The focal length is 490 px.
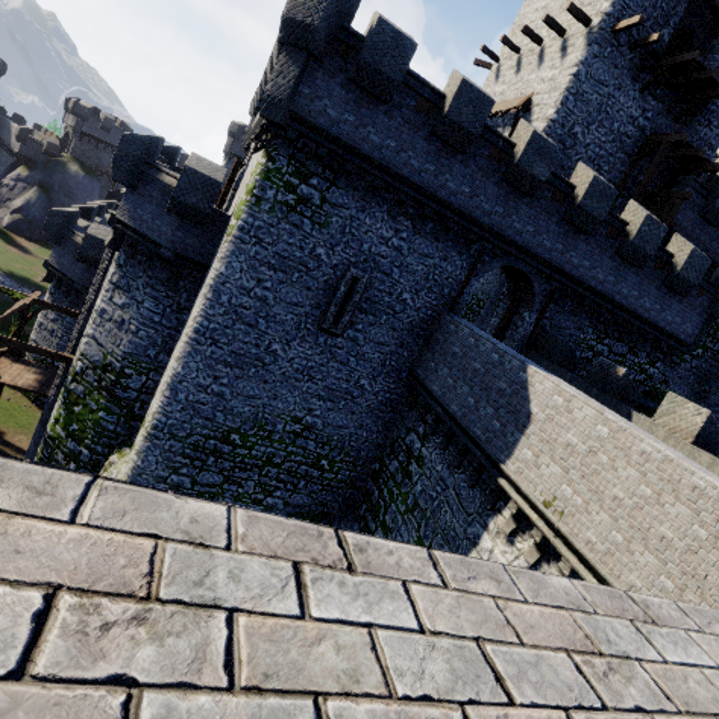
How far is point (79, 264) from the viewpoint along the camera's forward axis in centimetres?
2915

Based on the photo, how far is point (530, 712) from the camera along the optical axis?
1300 millimetres

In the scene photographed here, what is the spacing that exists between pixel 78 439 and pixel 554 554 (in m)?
19.3

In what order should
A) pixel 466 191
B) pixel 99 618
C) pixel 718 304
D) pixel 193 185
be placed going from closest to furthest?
1. pixel 99 618
2. pixel 466 191
3. pixel 193 185
4. pixel 718 304

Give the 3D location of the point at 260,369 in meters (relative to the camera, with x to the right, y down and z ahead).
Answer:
(-3.35, 0.28, 17.02)

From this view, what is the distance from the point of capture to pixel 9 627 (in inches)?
37.6

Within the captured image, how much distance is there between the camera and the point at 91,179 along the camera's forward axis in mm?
65280

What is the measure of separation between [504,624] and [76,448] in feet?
76.8

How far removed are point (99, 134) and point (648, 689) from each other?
3130 inches

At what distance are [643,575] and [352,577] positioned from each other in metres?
8.87

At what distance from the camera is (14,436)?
92.8 ft

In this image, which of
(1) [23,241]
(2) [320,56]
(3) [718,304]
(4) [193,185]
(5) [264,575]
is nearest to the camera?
(5) [264,575]

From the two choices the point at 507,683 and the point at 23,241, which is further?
the point at 23,241

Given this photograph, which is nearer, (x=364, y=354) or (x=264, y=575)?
(x=264, y=575)

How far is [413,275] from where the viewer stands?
56.3 feet

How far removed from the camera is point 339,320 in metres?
16.9

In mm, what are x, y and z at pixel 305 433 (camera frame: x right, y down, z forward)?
(-1929, 2667, 18323)

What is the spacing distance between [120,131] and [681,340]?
7227cm

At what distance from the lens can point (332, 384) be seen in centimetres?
1790

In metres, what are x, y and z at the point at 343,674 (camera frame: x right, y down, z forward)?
(-0.03, 0.72, 1.16)

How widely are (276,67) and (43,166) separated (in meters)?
64.0

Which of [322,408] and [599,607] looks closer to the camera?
[599,607]

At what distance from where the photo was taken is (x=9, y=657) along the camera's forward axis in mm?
910
